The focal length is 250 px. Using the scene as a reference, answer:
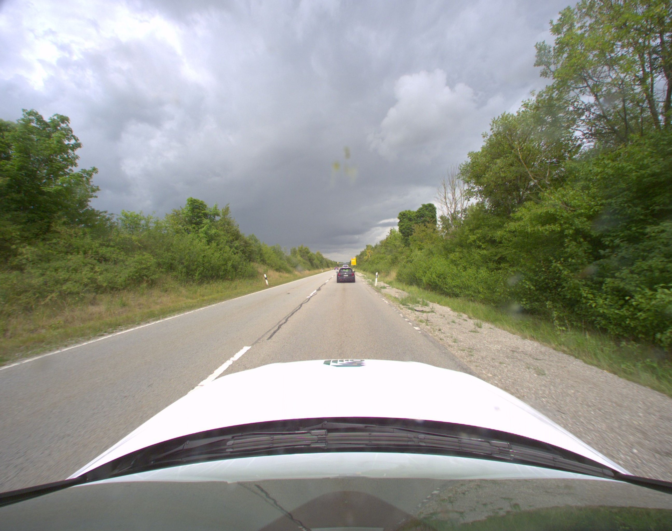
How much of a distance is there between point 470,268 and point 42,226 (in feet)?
63.9

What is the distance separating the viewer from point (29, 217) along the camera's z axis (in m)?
10.9

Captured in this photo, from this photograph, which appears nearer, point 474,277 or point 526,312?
point 526,312

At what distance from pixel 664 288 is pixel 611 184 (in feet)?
8.95

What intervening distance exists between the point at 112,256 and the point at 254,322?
10.2 metres

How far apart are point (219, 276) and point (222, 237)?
12.3ft

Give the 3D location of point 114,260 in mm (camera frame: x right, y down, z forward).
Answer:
(-10787, -183, 12013)

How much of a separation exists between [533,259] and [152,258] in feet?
54.8

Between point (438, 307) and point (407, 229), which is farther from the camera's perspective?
point (407, 229)

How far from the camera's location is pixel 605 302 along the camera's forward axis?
5413 millimetres

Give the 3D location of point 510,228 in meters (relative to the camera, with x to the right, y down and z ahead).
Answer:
(5.06, -1.06, 7.52)

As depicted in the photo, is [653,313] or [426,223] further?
[426,223]

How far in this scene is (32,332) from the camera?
275 inches

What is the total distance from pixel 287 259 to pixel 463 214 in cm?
4100

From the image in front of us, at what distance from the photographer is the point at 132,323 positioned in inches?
291

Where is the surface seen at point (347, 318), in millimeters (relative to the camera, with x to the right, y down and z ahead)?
(182, 1570, 7355)

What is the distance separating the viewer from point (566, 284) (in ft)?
18.8

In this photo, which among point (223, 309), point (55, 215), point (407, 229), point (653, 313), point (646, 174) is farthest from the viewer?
point (407, 229)

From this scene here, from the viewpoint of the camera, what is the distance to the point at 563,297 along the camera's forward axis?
20.7 feet

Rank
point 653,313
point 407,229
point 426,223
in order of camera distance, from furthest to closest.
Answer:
point 407,229, point 426,223, point 653,313

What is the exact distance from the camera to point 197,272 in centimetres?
1654

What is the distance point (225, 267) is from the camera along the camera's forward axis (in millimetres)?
21066

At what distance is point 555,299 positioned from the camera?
6.60 metres
